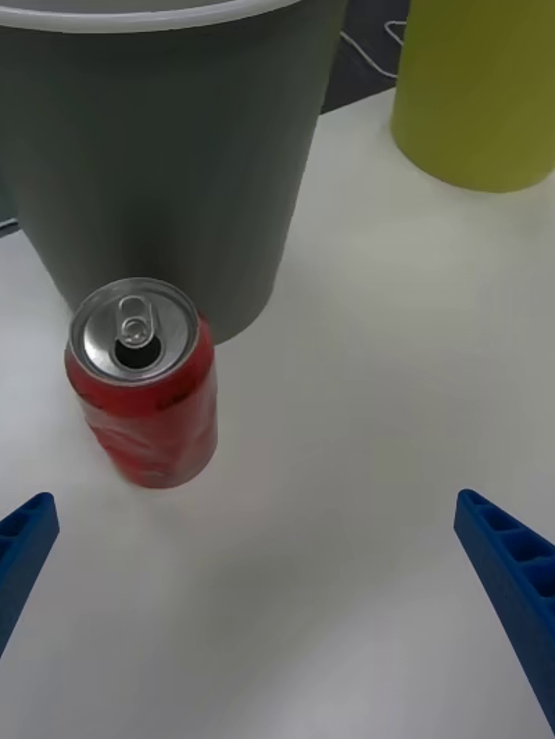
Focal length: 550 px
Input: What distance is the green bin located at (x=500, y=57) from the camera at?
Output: Roughly 370 mm from the viewpoint.
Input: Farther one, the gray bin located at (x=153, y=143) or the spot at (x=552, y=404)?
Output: My answer is the spot at (x=552, y=404).
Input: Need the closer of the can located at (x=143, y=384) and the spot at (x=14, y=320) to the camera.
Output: The can located at (x=143, y=384), it seems.
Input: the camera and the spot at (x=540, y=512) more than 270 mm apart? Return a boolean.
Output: true
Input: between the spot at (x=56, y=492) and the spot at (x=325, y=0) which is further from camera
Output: The spot at (x=56, y=492) is further away.
